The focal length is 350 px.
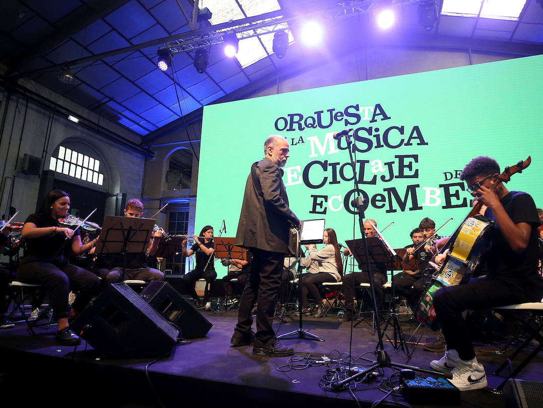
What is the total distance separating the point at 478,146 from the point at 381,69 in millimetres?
4974

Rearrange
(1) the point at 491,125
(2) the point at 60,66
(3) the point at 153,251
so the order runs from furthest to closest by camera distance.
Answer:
(2) the point at 60,66
(1) the point at 491,125
(3) the point at 153,251

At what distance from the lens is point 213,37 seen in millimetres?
7285

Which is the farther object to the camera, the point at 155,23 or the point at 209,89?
the point at 209,89

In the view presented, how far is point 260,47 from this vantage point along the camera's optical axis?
10.2 metres

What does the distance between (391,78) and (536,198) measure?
3.35 m

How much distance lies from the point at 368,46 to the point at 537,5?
4.00m

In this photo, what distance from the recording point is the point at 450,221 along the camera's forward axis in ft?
18.7

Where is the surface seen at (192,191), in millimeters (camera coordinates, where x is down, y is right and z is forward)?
(-427, -2677, 11715)

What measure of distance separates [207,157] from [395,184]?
13.5 feet

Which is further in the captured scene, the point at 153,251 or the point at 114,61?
the point at 114,61

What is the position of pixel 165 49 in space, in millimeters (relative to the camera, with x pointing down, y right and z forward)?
(-3418, -2342, 7712)

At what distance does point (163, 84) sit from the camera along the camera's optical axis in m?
10.4

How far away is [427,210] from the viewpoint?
5975 mm

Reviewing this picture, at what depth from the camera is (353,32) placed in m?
9.93

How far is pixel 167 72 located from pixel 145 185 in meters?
4.49

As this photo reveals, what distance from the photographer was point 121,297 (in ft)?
7.71

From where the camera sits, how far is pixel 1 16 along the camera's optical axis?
24.1 ft

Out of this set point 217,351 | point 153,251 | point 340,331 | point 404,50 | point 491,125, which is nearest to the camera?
point 217,351

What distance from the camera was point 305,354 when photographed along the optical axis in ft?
8.72

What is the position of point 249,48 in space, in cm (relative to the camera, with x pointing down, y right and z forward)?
(-452, -65, 1009)

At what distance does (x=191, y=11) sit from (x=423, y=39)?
6.35m
